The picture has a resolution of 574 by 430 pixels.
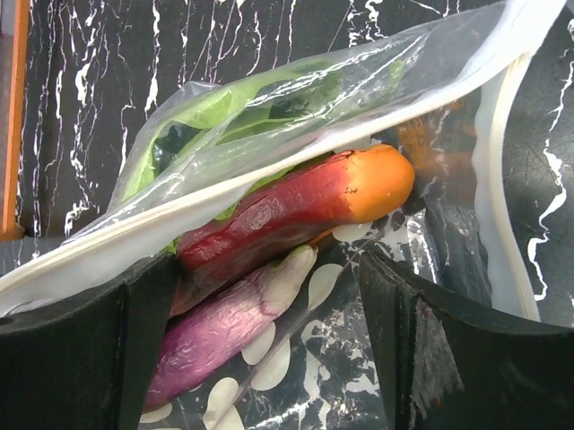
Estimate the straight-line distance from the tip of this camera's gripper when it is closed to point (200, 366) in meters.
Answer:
0.060

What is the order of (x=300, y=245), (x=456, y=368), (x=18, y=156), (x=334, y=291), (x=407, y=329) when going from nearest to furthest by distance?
(x=456, y=368) → (x=407, y=329) → (x=300, y=245) → (x=334, y=291) → (x=18, y=156)

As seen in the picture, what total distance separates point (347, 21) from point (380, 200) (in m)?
0.111

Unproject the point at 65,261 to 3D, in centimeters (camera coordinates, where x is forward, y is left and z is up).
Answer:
(11.5, 7.3, -1.4)

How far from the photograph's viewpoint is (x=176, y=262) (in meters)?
0.128

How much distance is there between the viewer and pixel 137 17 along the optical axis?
30.2cm

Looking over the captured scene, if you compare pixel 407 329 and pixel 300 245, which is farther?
pixel 300 245

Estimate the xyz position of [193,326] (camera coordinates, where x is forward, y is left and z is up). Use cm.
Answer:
(16.0, 4.3, -4.9)

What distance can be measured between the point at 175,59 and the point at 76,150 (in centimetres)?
17.6

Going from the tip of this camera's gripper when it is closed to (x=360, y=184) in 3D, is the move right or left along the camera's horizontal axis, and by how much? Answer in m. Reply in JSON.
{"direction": "right", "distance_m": 0.037}

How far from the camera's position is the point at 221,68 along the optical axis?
0.246 m

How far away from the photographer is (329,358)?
8.02 inches

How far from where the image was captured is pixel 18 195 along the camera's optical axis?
46.9 cm

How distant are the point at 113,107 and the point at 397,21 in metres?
0.266

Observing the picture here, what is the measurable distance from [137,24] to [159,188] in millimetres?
244

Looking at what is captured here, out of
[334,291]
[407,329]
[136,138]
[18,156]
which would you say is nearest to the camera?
[407,329]

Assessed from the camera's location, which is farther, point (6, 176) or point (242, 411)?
point (6, 176)

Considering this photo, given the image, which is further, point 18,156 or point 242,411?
point 18,156

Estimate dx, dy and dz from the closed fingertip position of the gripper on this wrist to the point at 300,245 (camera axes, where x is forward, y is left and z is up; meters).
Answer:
(0.016, -0.014, 0.004)

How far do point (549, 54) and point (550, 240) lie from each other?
0.076 m

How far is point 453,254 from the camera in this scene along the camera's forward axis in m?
0.164

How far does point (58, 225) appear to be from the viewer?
15.80 inches

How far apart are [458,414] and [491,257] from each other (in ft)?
0.358

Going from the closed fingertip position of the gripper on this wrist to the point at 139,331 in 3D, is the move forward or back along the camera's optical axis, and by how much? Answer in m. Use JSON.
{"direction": "back", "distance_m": 0.055}

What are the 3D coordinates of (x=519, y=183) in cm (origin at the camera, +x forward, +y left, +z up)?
(14.9, -9.9, 1.5)

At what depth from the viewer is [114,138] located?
0.329m

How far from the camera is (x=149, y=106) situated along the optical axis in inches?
11.64
